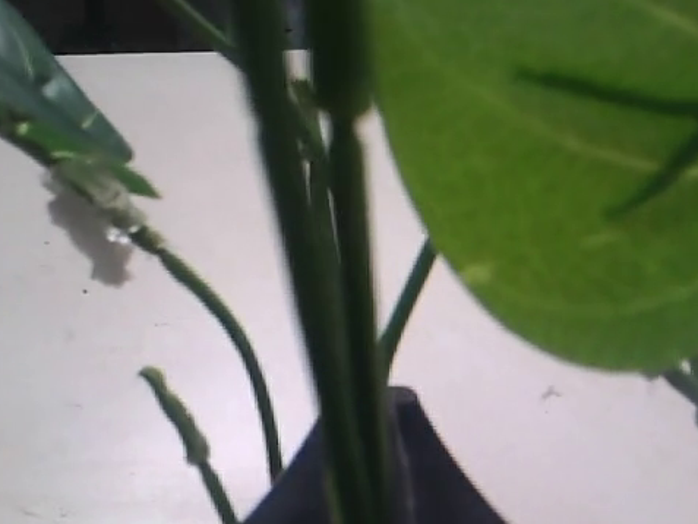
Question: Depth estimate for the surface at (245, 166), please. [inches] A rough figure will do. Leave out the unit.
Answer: 19

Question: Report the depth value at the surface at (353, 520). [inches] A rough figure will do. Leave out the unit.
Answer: 3

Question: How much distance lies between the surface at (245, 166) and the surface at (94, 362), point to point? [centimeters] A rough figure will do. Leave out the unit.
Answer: 19

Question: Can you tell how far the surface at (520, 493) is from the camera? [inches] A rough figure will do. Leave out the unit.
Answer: 11

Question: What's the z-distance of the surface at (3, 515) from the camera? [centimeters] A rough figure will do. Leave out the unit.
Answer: 26

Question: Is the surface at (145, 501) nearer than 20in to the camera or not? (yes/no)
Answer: Yes

